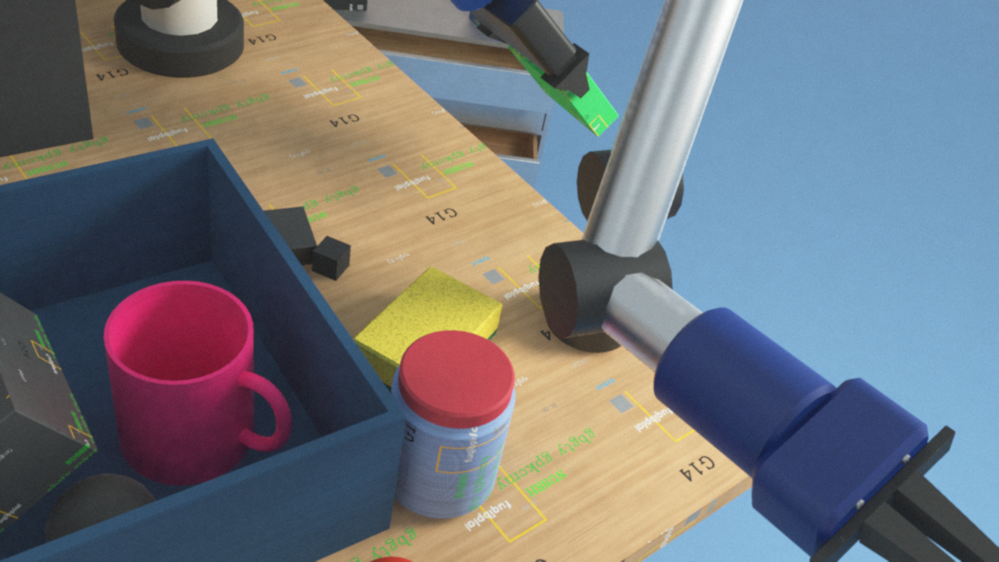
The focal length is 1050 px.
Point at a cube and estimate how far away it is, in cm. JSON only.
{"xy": [331, 258], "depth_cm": 86.2}
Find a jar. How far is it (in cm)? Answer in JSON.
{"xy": [452, 421], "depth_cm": 65.1}
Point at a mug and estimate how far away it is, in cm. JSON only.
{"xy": [193, 411], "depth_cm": 65.8}
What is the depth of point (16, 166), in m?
0.919
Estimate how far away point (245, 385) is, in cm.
66.9
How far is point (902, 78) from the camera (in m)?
3.208
